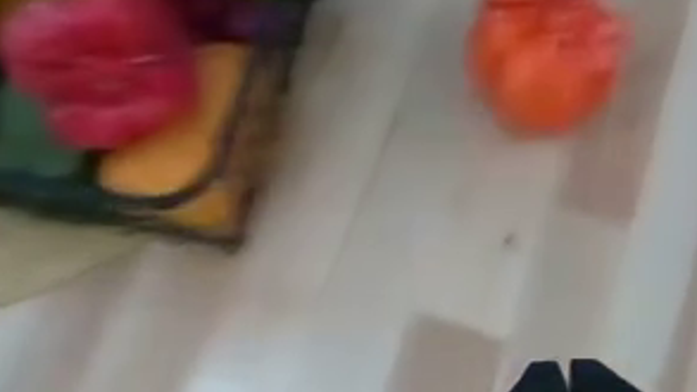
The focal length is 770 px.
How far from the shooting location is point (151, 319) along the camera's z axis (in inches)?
15.07

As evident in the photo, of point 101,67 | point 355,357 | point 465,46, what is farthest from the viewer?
point 465,46

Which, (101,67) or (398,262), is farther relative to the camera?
(398,262)

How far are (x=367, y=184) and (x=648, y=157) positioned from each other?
0.145 metres

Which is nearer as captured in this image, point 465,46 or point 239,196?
point 239,196

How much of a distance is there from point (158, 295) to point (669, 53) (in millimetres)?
292

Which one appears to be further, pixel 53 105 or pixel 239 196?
pixel 239 196

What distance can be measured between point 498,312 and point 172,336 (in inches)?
6.06

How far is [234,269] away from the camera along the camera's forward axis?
0.387 metres

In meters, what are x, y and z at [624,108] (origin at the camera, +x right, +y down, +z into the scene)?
(0.145, -0.047, 0.393)

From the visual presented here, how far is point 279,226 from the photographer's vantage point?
1.287ft

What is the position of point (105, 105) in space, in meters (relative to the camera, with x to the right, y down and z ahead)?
(-0.093, -0.035, 0.329)

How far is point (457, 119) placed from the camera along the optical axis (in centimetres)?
40.3

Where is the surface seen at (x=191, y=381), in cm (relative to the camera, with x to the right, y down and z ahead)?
(-7.1, 8.6, 36.8)

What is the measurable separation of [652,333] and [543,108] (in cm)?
12.0

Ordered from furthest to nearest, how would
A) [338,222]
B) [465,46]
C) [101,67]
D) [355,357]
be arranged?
[465,46] → [338,222] → [355,357] → [101,67]

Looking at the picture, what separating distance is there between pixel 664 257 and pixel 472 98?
130mm

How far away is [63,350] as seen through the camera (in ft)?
1.254

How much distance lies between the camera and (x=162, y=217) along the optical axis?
1.181 ft

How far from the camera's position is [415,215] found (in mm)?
385

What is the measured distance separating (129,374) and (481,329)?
6.48 inches

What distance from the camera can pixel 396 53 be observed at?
1.386 feet

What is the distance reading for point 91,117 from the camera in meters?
0.331
